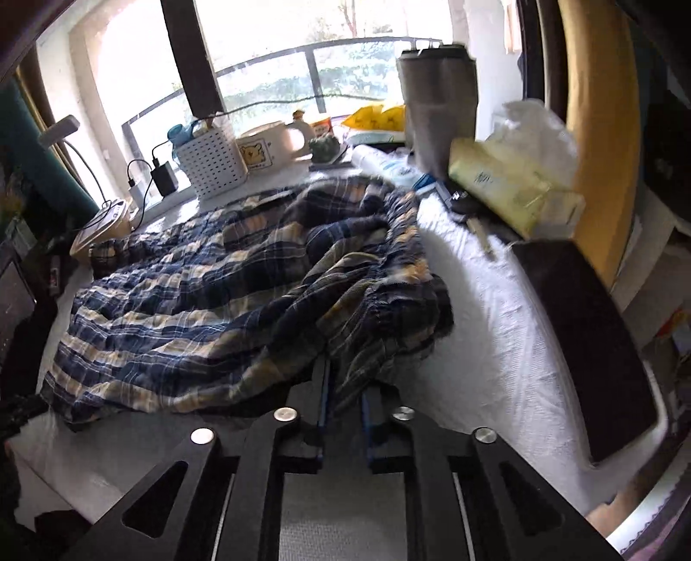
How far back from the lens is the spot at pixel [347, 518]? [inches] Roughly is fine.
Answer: Roughly 4 inches
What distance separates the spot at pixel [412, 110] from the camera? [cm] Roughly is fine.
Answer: Roughly 22 centimeters
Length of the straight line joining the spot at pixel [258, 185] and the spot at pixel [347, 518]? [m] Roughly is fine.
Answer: Roughly 0.42 meters
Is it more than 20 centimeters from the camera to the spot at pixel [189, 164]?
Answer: Yes
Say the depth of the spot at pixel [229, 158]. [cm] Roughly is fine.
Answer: Roughly 37 centimeters
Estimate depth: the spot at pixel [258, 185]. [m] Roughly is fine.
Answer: Roughly 0.38 meters
